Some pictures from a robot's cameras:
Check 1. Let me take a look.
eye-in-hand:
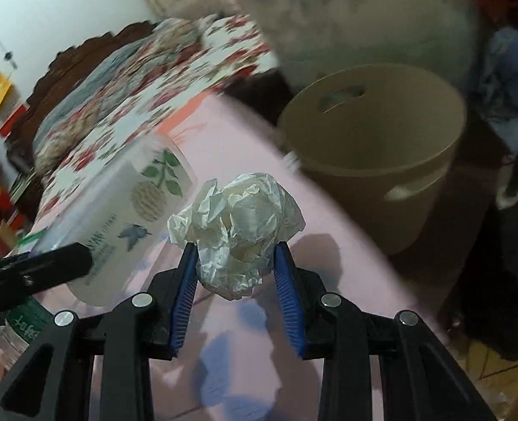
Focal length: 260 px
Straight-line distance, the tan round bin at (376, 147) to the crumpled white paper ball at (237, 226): 33 cm.
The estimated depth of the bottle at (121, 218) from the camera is 15 cm.
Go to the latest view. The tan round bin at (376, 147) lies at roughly 36 cm from the camera.
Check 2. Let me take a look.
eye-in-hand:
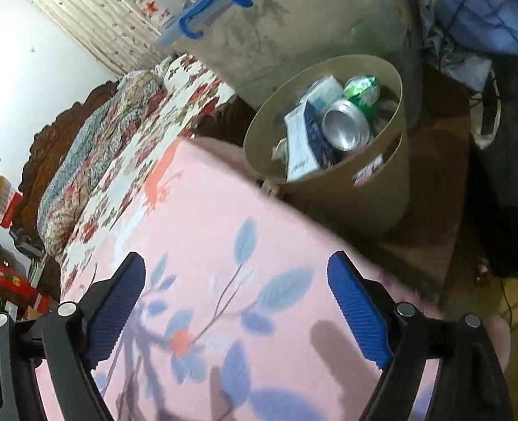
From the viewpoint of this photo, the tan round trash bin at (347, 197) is 27 cm away.
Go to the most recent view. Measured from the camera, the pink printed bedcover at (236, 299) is 20 cm away.
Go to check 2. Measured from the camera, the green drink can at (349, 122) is 26 cm away.
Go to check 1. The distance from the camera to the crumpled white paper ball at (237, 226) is 11 cm.
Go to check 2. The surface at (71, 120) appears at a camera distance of 182 cm.
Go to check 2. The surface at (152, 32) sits 128 cm from the camera.
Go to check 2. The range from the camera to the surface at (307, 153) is 29 cm.
